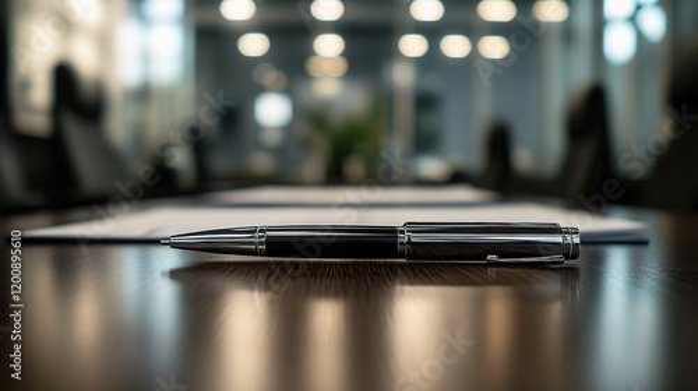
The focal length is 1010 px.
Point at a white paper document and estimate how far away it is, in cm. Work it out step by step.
Location: (330, 215)
Opposite edges: (28, 232), (640, 224)
Size in the image = √((640 − 28)² + (232 − 224)²) = 612 px
Real size ≈ 27.7 cm
Distance = focal length × real size / size in the image = 1010 × 27.7 / 612 = 45.7 cm
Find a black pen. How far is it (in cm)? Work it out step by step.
Location: (391, 243)
Opposite edges: (165, 239), (575, 243)
Size in the image = √((575 − 165)² + (243 − 239)²) = 410 px
Real size ≈ 13.5 cm
Distance = focal length × real size / size in the image = 1010 × 13.5 / 410 = 33.3 cm
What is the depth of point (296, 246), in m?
0.34
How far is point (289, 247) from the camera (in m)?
0.34
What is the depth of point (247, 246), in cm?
33.6
